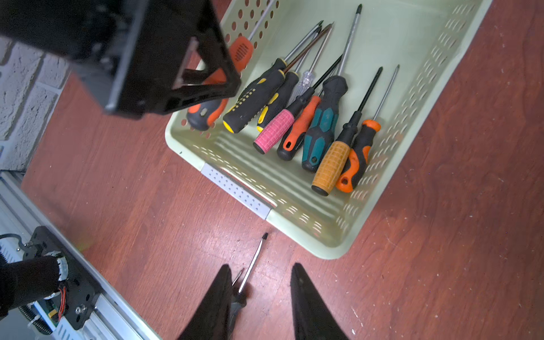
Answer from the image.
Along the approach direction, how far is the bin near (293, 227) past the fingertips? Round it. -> 6 centimeters
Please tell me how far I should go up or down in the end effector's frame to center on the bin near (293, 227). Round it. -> 2 centimeters down
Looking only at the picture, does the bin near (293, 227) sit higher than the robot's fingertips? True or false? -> true
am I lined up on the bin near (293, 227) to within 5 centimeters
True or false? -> true
